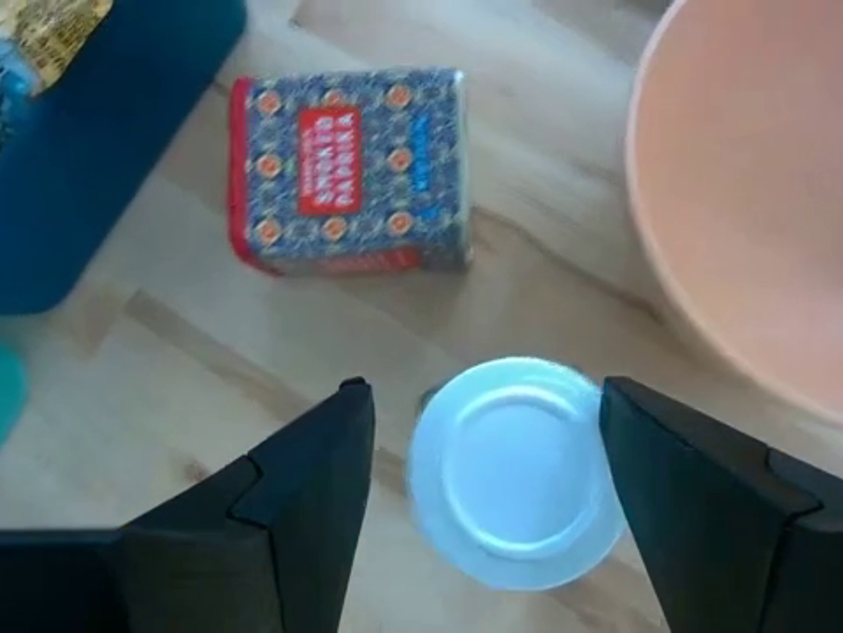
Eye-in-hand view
sideways offset the pink bowl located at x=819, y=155 vs gripper
[inches] No need to be exact. 5 in to the right.
How far is the pink bowl beyond where the jaws currently end, along the gripper axis? [inches] No need to be exact. 5 in from the fingertips.
Is the white lid within a radius of 0.3 in around the gripper fingertips? No.
